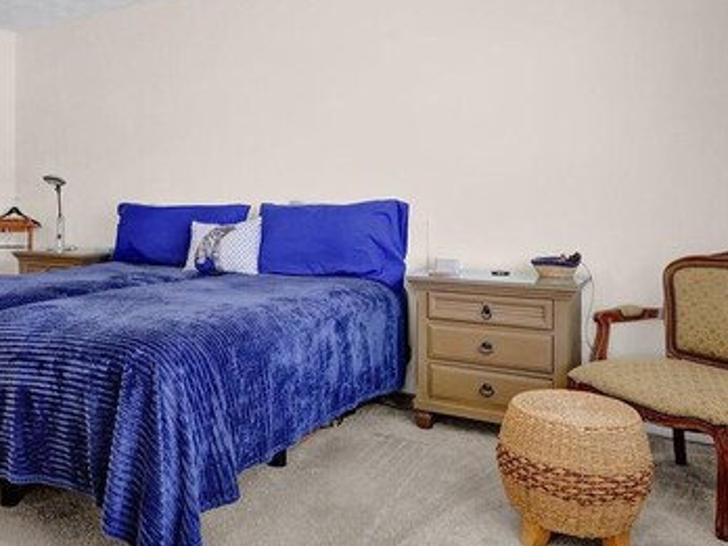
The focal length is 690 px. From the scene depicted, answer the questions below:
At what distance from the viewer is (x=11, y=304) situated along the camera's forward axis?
8.62ft

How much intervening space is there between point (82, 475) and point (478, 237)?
2.34m

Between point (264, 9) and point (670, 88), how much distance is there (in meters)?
2.27

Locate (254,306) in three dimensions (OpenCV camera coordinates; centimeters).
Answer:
(-42, 12, 260)

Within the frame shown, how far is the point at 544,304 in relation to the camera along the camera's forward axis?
3.15 metres

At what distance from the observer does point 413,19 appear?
373 cm

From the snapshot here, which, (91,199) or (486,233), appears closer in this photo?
(486,233)

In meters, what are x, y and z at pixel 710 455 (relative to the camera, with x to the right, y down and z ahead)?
(1.39, 0.73, 3.19)

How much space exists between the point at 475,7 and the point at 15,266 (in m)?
3.93

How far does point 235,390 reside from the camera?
2.22 m

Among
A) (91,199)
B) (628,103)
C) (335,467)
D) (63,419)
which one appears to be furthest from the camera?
(91,199)

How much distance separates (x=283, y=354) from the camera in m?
2.53

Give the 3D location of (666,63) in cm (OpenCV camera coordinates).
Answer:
(133, -94, 326)

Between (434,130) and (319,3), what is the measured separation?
1052 millimetres

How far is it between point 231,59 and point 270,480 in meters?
2.69

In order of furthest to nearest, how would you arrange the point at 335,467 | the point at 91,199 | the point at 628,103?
the point at 91,199 > the point at 628,103 > the point at 335,467

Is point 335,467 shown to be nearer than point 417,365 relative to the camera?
Yes

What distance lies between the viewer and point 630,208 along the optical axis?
11.1 feet

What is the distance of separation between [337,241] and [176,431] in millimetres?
1840

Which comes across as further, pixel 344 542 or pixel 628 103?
pixel 628 103

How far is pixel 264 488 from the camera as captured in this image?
2.59 m

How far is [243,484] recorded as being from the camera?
103 inches

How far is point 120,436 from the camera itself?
1866mm
